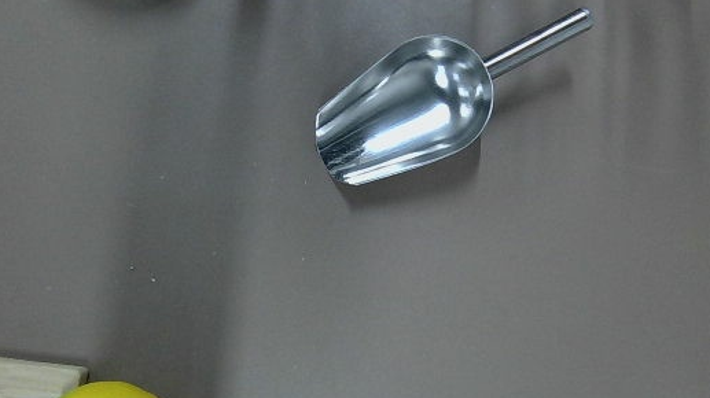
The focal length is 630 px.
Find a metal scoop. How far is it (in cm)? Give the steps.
Pixel: (422, 102)
Opposite edges: (319, 153), (589, 17)
Size in the image = sqrt((589 - 319)**2 + (153 - 17)**2) = 302 px
Physical size ~ 23.8 cm
Depth = focal length * physical size / size in the image = 630 * 23.8 / 302 = 49.6 cm
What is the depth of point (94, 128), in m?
0.513
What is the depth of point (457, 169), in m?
0.535
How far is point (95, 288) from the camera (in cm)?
49.9
